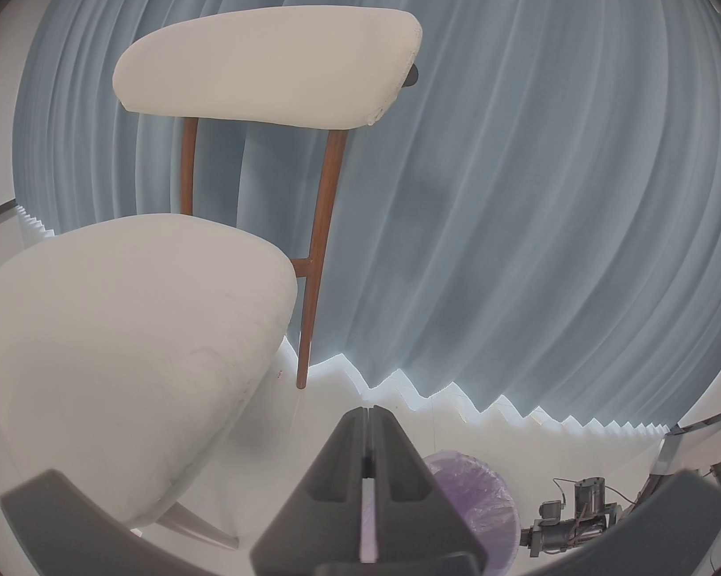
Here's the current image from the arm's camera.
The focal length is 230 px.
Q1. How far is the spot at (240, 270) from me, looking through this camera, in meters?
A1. 0.236 m

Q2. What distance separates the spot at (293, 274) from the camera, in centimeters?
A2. 29.5 cm

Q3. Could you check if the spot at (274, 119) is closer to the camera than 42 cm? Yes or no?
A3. Yes

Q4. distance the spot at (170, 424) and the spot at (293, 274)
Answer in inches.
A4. 8.9 in

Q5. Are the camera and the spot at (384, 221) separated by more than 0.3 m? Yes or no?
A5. Yes

